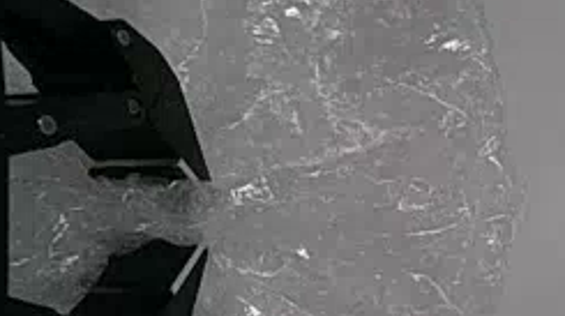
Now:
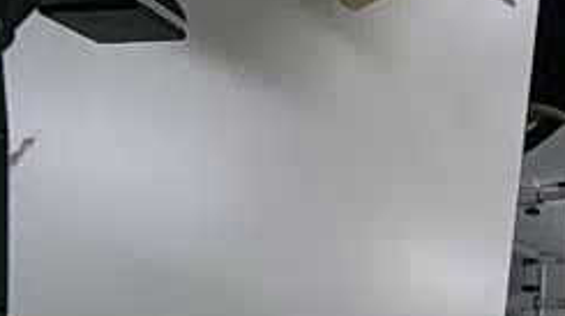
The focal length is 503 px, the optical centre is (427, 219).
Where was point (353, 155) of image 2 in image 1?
out of view
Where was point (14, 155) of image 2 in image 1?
[23, 261]
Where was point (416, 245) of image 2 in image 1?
out of view
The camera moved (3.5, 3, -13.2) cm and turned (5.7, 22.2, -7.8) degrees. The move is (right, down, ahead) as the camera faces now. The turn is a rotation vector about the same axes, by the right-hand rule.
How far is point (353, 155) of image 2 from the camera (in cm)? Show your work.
In image 1: out of view, so can't triangulate
Depth ≈ 38.6 cm
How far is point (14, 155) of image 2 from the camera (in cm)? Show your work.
In image 1: (23, 261)
Lens distortion: too large to triangulate
Depth ≈ 20.3 cm
